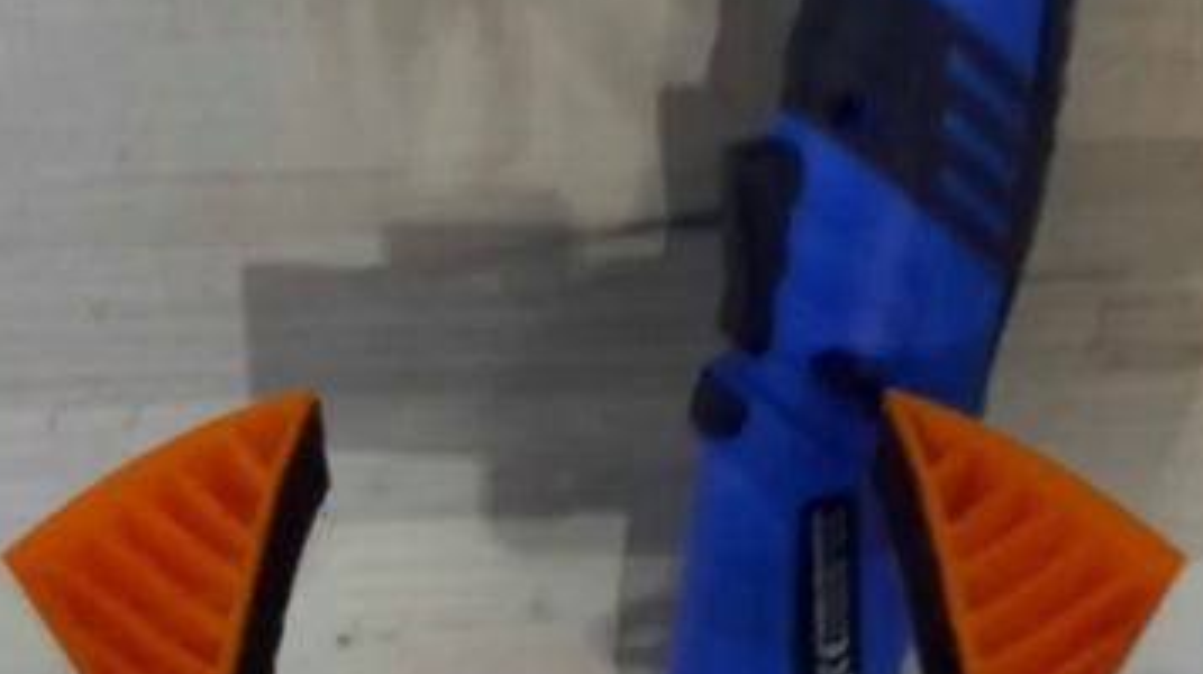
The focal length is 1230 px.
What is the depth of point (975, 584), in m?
0.14
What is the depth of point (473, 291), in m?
0.23
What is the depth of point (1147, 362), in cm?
23.8
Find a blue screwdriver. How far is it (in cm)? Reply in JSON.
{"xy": [874, 348], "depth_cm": 18.9}
